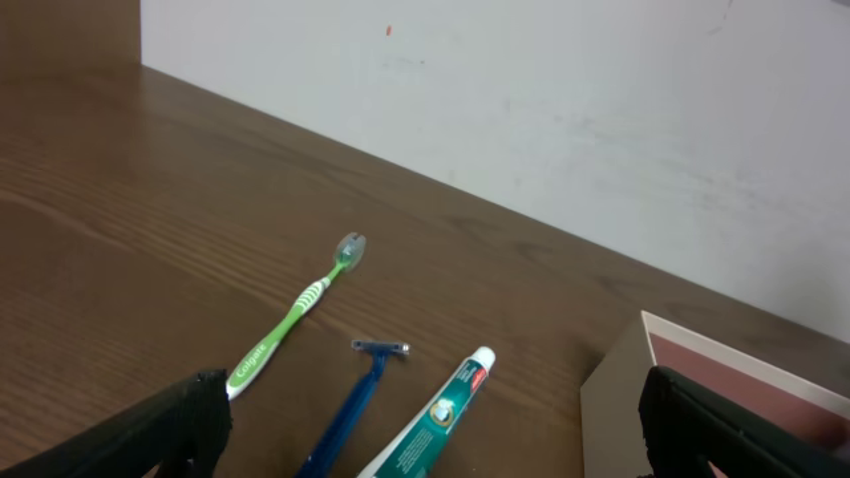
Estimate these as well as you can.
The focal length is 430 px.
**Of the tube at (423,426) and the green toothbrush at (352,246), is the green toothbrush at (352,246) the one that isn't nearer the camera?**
yes

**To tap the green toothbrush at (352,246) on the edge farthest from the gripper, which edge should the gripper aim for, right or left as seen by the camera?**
left

